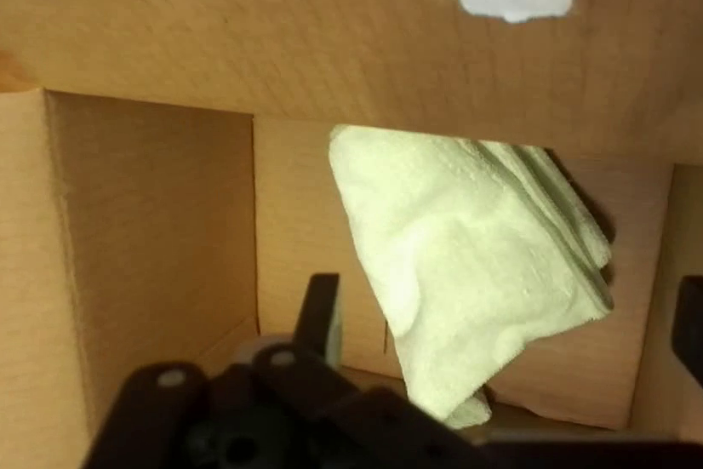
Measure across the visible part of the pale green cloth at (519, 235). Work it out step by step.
Real span ≈ 15.2 cm
Edges: (372, 288), (602, 206)
Span in the image = √((602 − 372)² + (288 − 206)²) = 244 px
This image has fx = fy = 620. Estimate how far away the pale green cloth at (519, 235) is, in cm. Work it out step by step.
Depth = focal length × real span ÷ span in the image = 620 × 15.2 ÷ 244 = 38.6 cm
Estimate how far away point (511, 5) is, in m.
0.151
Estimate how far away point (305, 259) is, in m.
0.460
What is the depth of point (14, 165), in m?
0.281
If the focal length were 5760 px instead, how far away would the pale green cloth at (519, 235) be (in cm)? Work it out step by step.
Depth = focal length × real span ÷ span in the image = 5760 × 15.2 ÷ 244 = 358.8 cm
